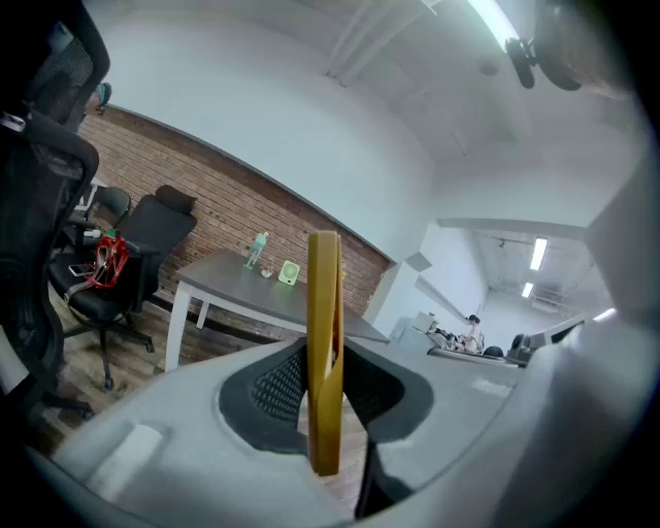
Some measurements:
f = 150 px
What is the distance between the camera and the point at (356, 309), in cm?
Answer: 181.8 cm.
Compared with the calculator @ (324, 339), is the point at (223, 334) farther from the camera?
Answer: Yep.
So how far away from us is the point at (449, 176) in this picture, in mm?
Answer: 1705 mm.
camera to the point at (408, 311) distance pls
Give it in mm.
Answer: 2245 mm.
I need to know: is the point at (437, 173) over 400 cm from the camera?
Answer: Nope.
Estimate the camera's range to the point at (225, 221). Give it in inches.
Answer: 43.9 in.
